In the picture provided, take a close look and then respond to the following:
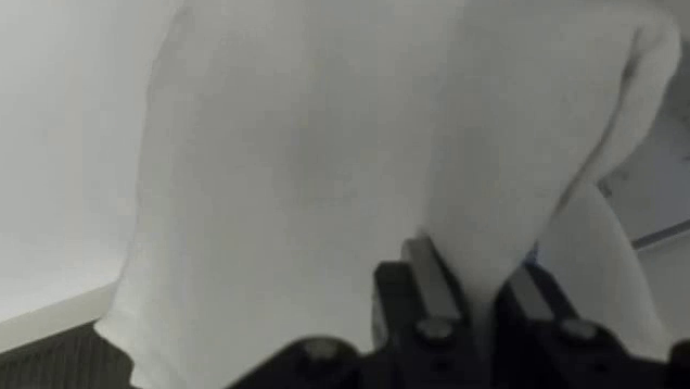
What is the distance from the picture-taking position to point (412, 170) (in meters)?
0.171

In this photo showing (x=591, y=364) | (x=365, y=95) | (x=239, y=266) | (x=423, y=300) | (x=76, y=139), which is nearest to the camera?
(x=591, y=364)

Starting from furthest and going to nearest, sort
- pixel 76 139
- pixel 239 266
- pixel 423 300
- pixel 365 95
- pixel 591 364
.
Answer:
pixel 76 139, pixel 239 266, pixel 365 95, pixel 423 300, pixel 591 364

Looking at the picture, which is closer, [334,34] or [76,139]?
[334,34]

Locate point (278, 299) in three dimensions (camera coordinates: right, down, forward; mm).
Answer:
(-17, 26, 195)

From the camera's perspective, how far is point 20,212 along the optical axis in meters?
0.714

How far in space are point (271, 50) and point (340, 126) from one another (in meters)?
0.030

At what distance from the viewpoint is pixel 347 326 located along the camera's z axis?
0.183 metres

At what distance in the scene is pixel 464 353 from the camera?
4.86 inches

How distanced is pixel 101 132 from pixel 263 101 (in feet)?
1.738

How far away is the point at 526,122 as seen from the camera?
0.489 ft

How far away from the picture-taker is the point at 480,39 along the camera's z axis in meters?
0.160

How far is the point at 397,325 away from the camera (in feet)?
0.463

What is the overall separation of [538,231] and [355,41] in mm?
63

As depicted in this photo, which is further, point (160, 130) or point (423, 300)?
point (160, 130)

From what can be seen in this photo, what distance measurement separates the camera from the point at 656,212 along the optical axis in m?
1.123

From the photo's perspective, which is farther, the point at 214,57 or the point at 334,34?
the point at 214,57

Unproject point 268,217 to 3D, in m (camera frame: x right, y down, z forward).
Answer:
(-0.019, 0.006, 0.198)

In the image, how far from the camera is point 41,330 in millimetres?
741

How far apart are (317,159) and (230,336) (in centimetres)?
5.3

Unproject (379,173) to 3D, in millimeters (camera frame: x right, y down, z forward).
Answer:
(7, -5, 177)

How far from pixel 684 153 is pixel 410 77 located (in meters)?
1.153
